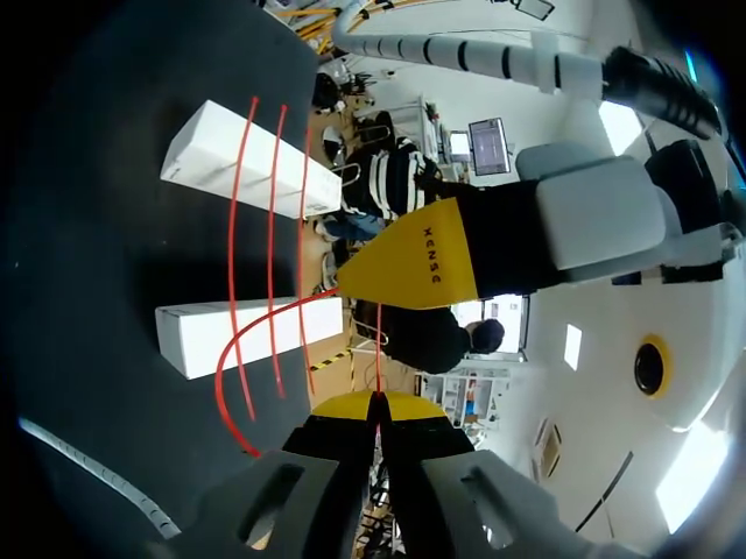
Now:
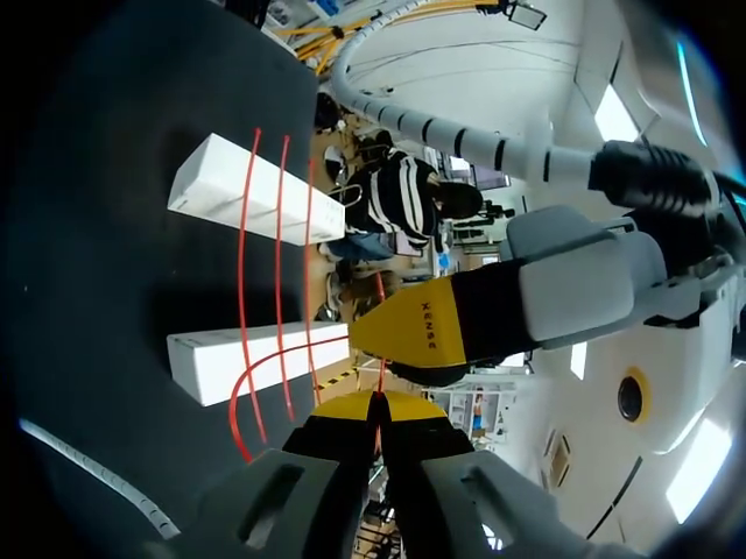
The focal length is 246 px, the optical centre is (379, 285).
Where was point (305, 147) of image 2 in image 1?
[303, 117]
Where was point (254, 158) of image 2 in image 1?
[250, 126]
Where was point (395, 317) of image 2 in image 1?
[391, 248]
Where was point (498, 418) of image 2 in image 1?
[491, 405]
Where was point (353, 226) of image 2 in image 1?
[352, 206]
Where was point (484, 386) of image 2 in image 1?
[477, 371]
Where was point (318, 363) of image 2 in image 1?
[310, 337]
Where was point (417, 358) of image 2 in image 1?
[418, 298]
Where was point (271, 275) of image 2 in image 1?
[264, 247]
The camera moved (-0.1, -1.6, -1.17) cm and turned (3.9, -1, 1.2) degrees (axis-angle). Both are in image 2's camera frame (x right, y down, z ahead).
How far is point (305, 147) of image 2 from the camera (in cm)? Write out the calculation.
Same point in image 1: (303, 117)
Lens distortion: too large to triangulate
Depth ≈ 47.8 cm
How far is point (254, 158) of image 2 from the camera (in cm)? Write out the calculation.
Same point in image 1: (250, 126)
Lens distortion: too large to triangulate
Depth ≈ 24.0 cm
